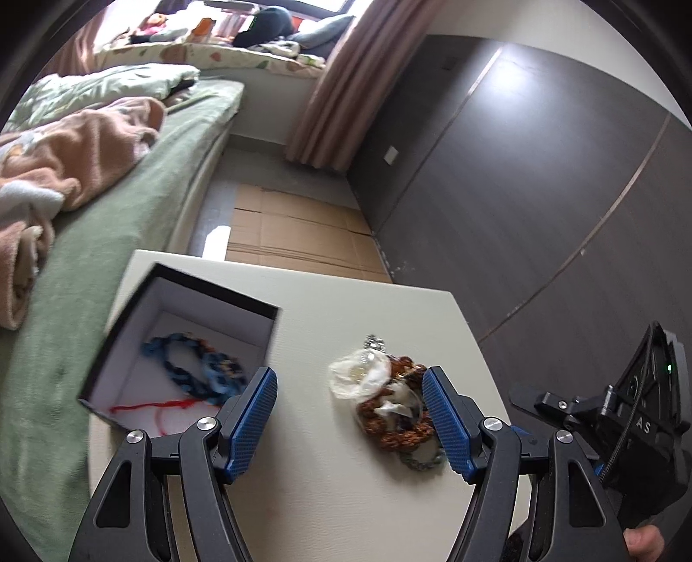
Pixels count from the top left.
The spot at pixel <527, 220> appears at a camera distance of 582 millimetres.
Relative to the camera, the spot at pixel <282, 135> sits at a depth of 1363 millimetres.
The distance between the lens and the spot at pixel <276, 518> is 132 millimetres.
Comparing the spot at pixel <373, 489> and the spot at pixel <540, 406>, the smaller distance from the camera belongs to the spot at pixel <540, 406>.
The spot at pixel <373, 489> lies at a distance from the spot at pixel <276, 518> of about 82 millimetres.
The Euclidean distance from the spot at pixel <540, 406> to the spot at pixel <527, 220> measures 665 millimetres.
